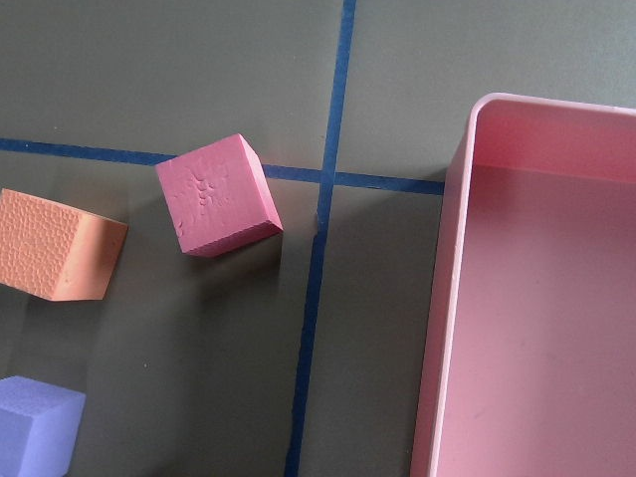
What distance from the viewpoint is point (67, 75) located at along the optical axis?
1.234 ft

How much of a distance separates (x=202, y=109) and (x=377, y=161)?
14.5 cm

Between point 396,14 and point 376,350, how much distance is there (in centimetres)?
25.9

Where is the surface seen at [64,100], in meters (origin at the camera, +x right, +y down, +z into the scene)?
(-0.207, -0.113, 0.374)

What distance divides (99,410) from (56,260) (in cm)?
12.7

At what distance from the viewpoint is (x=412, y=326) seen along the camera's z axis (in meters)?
0.34

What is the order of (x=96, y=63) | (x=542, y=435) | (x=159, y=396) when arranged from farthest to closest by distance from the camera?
(x=96, y=63) > (x=159, y=396) > (x=542, y=435)

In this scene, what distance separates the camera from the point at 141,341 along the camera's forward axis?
351mm

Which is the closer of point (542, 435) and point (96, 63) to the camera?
point (542, 435)

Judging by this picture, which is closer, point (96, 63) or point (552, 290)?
point (552, 290)

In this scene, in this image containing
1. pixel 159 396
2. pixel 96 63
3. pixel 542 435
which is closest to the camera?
pixel 542 435

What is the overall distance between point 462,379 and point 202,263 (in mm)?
209

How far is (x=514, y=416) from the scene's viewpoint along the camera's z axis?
324 millimetres

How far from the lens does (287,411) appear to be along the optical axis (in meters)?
0.34

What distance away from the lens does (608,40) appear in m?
0.34

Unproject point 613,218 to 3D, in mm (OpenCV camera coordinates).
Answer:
(213, -14, 331)

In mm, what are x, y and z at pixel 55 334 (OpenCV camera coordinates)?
(-203, 74, 356)

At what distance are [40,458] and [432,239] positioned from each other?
0.31 metres

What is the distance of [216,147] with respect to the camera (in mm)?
299

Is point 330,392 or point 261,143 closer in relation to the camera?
point 330,392

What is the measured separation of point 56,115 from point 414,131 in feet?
0.94

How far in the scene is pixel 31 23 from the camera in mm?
383

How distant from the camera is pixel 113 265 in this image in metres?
0.35
